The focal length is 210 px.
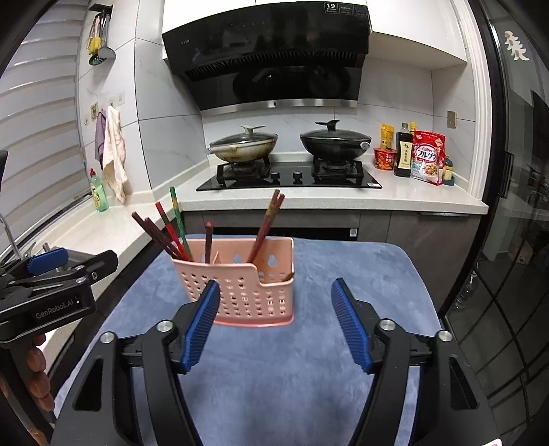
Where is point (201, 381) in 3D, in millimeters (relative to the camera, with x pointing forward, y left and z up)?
(253, 115, -233)

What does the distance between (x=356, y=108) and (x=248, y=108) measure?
0.613 m

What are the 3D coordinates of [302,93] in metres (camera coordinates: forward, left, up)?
(0.930, -0.138, 0.710)

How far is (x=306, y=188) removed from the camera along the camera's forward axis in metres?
0.775

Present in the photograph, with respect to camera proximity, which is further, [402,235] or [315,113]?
[315,113]

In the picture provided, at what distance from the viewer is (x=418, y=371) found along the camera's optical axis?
0.744 feet

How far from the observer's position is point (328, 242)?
0.568 m

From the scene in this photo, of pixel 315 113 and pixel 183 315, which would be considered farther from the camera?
pixel 315 113

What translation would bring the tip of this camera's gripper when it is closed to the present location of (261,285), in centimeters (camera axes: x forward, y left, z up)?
(17.1, 2.2, -4.3)

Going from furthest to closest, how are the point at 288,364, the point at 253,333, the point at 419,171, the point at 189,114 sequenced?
the point at 189,114 > the point at 419,171 > the point at 253,333 > the point at 288,364

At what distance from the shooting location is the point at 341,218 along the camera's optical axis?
72.8 centimetres

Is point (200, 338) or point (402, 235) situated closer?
point (200, 338)

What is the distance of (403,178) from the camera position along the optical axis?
2.872ft

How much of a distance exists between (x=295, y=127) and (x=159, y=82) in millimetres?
781

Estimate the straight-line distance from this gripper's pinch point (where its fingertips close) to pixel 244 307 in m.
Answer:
0.225

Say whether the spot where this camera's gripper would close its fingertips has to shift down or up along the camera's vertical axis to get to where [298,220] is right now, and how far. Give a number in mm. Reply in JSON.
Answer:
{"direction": "up", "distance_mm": 74}

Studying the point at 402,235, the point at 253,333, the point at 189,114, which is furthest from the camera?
the point at 189,114

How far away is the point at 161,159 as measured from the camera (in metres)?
0.813

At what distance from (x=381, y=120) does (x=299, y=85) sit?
519 mm

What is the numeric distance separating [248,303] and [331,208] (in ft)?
1.586

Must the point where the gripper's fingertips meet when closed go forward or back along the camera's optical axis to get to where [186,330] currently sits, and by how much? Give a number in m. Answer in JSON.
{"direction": "back", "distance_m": 0.056}

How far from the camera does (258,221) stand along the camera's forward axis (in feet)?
2.547

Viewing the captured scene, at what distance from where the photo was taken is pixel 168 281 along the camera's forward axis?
18.03 inches

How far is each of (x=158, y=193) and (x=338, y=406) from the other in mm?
930

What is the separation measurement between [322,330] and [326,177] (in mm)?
680

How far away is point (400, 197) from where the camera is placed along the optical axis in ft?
2.198

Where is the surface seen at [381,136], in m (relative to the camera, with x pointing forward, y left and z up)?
(1.056, -0.618, 0.558)
